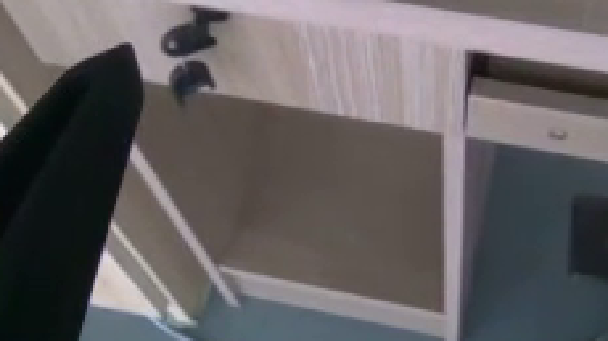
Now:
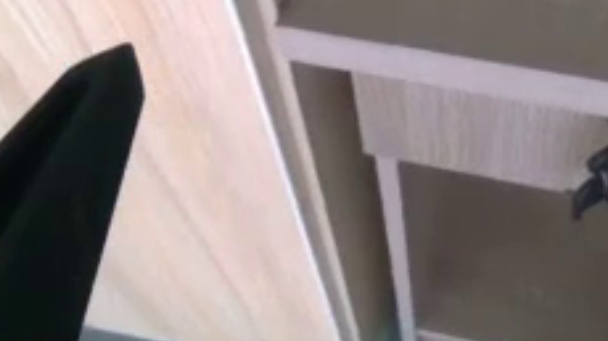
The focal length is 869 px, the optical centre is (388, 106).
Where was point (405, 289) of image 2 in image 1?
[181, 221]
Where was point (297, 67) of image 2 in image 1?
out of view
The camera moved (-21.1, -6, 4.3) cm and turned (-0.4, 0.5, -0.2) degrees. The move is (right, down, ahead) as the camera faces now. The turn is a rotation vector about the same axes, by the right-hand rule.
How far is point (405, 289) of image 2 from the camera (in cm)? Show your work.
Match in image 1: (181, 221)
Lens distortion: small
Corrected for the turn = (181, 221) rotated by (0.4, -0.5, 0.2) degrees = (173, 214)
Parallax in x = 173 - 405 = -232 px
Pixels from centre = 173 - 388 = -215 px
Depth = (focal length * move right - pixels from centre * move ahead) / parallax = (869 * (-21.1) - (-215) * 4.3) / (-232) = (-18335.9 - (-924.5)) / (-232) = -17411.4 / (-232) = 75.0 cm
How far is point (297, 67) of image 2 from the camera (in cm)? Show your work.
Match in image 1: out of view, so can't triangulate
Estimated depth: about 42.4 cm
